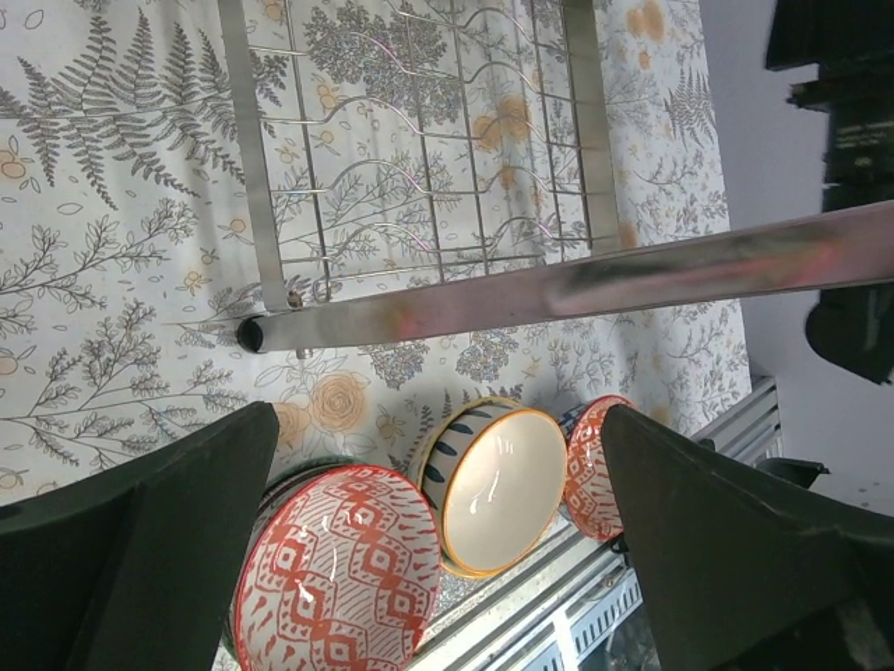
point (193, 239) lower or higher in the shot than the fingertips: Higher
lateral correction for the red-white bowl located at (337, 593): Left
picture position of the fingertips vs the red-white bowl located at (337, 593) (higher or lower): Higher
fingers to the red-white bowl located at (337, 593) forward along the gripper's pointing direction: 0.7 centimetres
